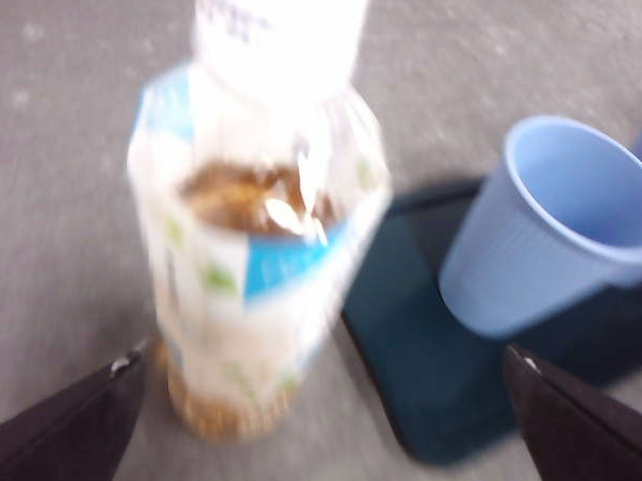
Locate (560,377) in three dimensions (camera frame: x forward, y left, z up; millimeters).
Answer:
(100, -50, -28)

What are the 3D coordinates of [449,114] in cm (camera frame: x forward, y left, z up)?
(42.1, -11.2, 11.0)

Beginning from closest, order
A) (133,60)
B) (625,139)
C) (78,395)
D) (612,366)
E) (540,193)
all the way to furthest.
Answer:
(78,395)
(540,193)
(612,366)
(133,60)
(625,139)

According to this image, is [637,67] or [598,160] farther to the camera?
[637,67]

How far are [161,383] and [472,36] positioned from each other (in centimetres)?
44.7

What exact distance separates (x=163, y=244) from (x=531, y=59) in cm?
49.4

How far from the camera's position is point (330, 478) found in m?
0.238

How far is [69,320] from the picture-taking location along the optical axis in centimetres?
25.9

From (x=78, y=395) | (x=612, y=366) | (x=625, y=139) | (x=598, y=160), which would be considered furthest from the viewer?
(x=625, y=139)

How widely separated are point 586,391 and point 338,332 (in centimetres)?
19.6

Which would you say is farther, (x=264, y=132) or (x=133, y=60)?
(x=133, y=60)

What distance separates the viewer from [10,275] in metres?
0.268

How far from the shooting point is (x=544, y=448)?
101 mm

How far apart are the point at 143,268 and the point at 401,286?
15.7 centimetres

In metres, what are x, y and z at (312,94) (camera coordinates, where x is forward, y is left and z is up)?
(0.093, 0.002, 0.028)

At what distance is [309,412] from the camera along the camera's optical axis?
0.254m

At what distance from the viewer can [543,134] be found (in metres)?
0.250

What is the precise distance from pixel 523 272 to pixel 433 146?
18.5cm

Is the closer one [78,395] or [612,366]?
[78,395]

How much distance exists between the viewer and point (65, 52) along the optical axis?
0.374 m

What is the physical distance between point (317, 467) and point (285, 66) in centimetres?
21.0

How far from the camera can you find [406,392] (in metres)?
0.265

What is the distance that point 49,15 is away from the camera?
396 millimetres
